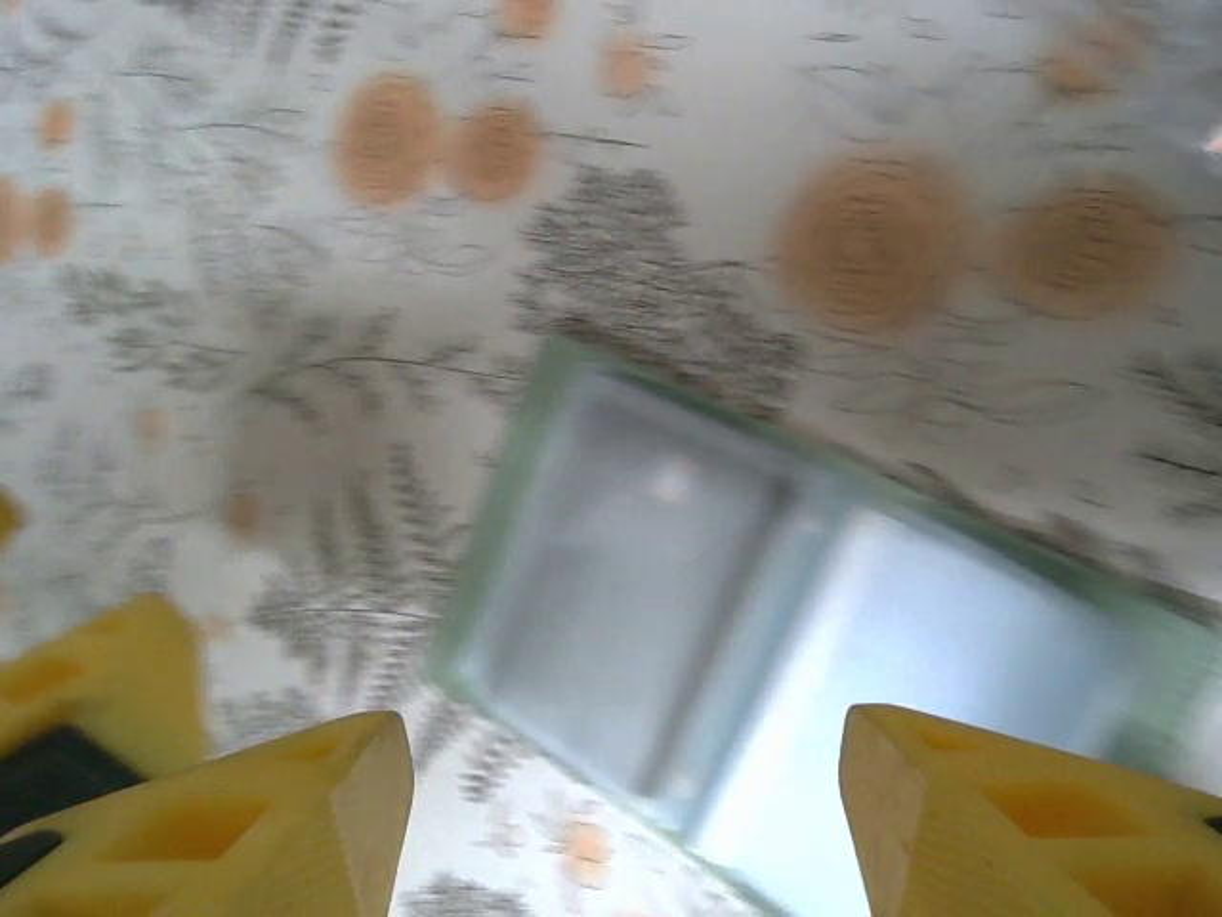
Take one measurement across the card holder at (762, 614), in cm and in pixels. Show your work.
Physical span ≈ 10.1 cm
Edges: (718, 866), (888, 486)
Apparent span = √((888 - 718)² + (866 - 486)²) = 416 px
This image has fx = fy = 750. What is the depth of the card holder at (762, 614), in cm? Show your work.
Distance = focal length · physical span / apparent span = 750 · 10.1 / 416 = 18.2 cm
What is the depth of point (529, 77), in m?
0.20
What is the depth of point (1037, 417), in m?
0.15
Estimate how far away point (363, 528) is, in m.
0.23
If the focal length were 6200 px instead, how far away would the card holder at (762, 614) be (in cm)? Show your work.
Distance = focal length · physical span / apparent span = 6200 · 10.1 / 416 = 150.5 cm
